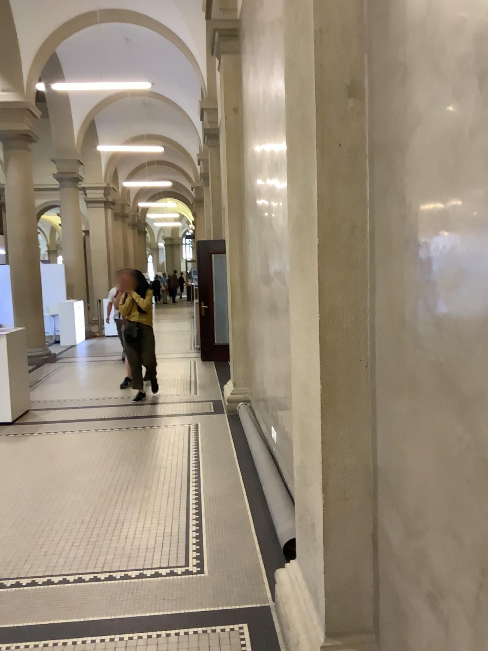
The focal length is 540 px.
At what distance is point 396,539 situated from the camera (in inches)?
65.4

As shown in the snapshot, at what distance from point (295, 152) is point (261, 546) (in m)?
2.19

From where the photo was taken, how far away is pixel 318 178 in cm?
182

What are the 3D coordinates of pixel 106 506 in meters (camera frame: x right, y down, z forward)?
(-0.94, 1.24, 3.67)

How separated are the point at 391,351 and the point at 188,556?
1961 mm

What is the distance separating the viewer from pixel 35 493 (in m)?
3.90

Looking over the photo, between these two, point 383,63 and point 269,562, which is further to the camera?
point 269,562

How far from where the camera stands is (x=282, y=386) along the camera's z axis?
364cm

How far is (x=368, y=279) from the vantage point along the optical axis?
1.83 m

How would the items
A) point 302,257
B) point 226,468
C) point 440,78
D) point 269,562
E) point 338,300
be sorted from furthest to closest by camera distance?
point 226,468, point 269,562, point 302,257, point 338,300, point 440,78

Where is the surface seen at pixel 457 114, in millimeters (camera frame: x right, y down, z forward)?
(462, -455, 1177)

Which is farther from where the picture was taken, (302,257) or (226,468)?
(226,468)

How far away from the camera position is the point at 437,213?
1.30 meters

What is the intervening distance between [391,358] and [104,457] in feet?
11.6

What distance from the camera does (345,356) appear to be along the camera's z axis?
73.1 inches

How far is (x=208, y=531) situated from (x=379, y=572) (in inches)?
64.5

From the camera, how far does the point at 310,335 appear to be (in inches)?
78.9

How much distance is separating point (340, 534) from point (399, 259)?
1.00m

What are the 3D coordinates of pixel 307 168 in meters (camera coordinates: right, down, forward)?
(0.22, -0.56, 1.93)

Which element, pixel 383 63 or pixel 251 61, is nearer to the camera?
pixel 383 63

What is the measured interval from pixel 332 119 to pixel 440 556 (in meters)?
1.35

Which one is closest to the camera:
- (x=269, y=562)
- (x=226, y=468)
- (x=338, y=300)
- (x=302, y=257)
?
(x=338, y=300)

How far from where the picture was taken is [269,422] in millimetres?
4340
